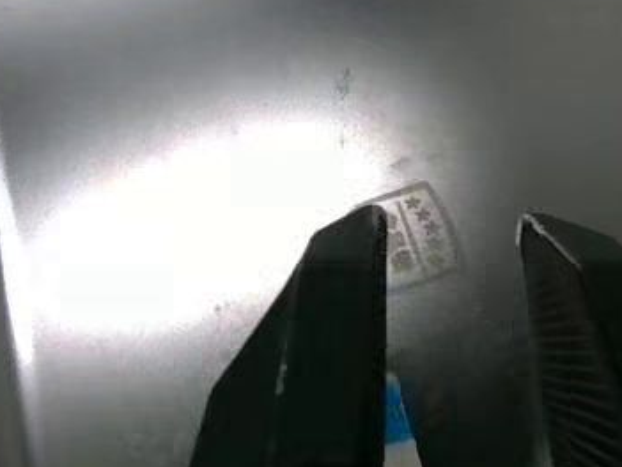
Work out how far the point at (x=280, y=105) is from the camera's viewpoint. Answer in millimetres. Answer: 146 millimetres.
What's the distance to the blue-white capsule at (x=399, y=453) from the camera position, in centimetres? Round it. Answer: 12 centimetres.
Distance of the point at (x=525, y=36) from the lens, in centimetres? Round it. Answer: 15 centimetres.
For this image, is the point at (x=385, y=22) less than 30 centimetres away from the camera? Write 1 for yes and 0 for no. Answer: 1
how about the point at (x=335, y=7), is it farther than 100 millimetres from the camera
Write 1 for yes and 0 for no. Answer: 1
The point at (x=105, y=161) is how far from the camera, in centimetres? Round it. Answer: 15 centimetres.
